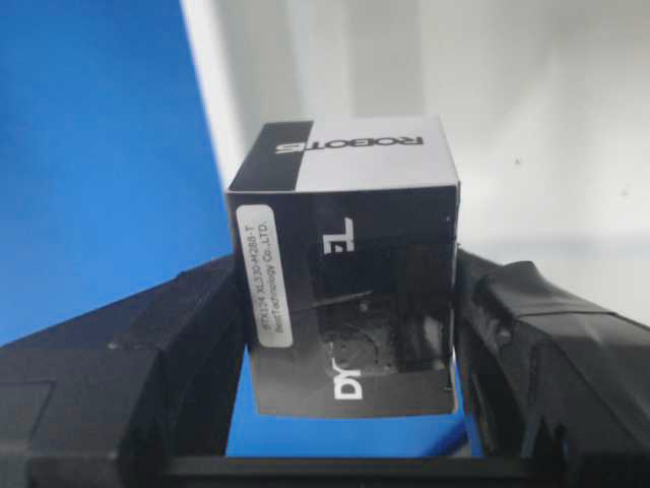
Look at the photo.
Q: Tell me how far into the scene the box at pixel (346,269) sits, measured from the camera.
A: Maybe 13.5 centimeters.
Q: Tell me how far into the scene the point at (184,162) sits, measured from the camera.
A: Maybe 25.1 centimeters.
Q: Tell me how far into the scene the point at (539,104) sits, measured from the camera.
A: Maybe 22.2 centimeters.
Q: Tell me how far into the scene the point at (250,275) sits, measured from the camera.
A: Maybe 13.8 centimeters.
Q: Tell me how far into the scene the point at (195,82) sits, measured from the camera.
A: Maybe 23.6 centimeters.
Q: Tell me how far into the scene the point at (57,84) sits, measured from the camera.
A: Maybe 24.4 centimeters.
